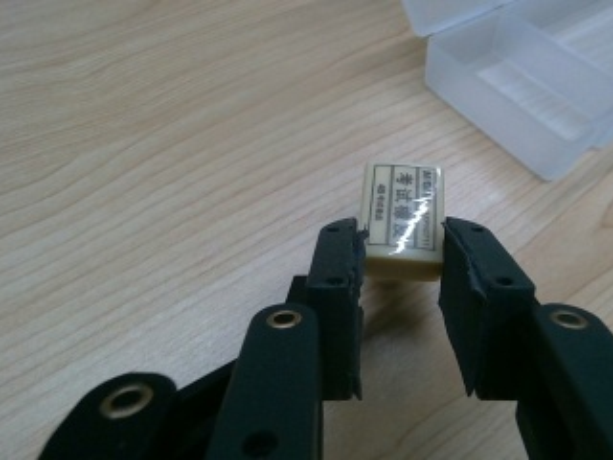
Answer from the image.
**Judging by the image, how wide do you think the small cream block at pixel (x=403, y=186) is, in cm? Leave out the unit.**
2

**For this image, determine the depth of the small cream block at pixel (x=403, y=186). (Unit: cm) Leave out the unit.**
11

